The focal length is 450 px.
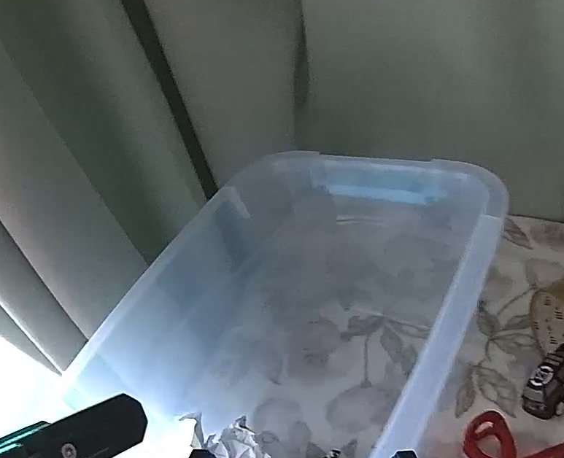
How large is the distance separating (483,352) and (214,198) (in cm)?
25.1

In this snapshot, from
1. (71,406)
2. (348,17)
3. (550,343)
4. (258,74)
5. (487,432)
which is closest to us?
(71,406)

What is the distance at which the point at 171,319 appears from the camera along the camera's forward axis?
1.015 ft

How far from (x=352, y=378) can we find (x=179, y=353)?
14.7 cm

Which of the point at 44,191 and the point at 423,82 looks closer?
the point at 44,191

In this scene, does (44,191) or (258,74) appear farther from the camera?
(258,74)

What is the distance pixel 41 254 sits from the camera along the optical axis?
0.276m

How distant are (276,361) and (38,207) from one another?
0.249m

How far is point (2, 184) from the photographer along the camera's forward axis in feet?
0.806

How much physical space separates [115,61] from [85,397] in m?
0.262

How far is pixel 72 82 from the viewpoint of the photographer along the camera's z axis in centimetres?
32.0

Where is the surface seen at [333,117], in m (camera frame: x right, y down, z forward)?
(0.051, -0.116, 0.447)

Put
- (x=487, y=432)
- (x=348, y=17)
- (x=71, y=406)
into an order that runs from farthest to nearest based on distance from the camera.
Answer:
(x=348, y=17) > (x=487, y=432) > (x=71, y=406)

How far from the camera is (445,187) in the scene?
0.925ft

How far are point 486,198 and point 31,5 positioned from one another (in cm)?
34.6

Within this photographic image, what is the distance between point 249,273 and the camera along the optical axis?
0.370 metres

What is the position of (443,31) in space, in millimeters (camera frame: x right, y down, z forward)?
(124, -167, 323)

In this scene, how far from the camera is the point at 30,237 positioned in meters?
0.267

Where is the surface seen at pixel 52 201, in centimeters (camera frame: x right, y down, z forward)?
(-15.5, -2.6, 28.0)

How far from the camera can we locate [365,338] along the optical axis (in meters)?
0.390

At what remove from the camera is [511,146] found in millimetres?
375

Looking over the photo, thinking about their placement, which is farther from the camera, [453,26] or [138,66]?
[138,66]

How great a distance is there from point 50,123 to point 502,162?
15.18 inches
